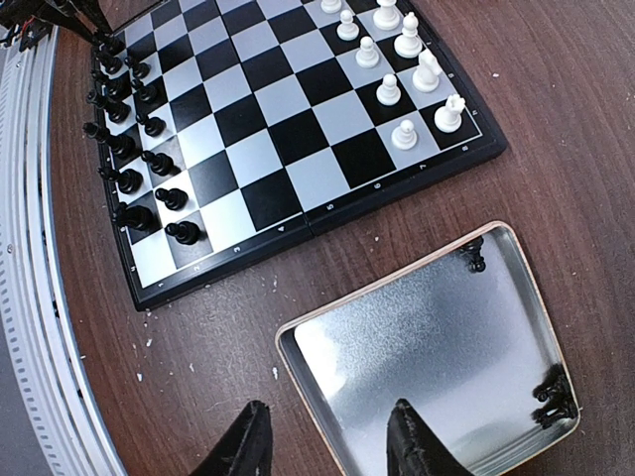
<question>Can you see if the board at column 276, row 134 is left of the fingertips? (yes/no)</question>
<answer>yes</answer>
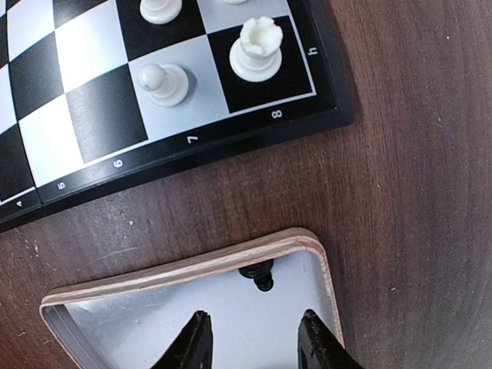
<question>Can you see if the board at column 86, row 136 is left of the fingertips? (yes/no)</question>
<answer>yes</answer>
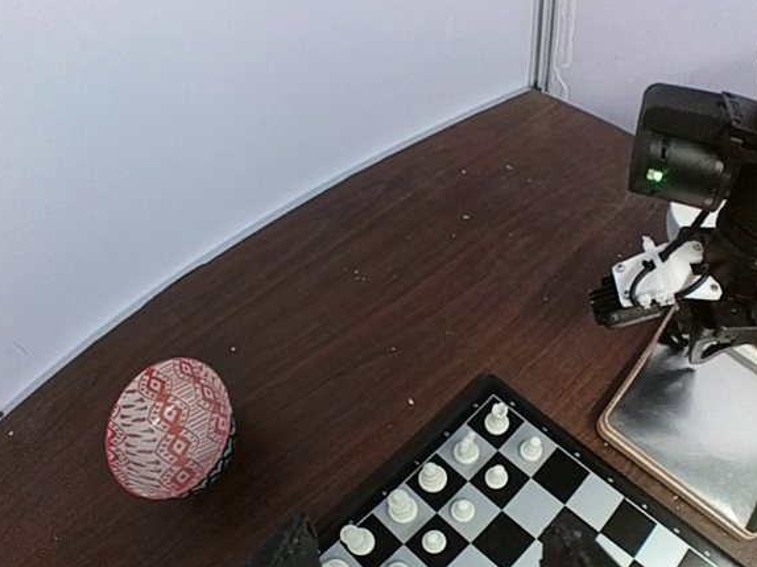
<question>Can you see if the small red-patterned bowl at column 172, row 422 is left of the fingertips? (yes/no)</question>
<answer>yes</answer>
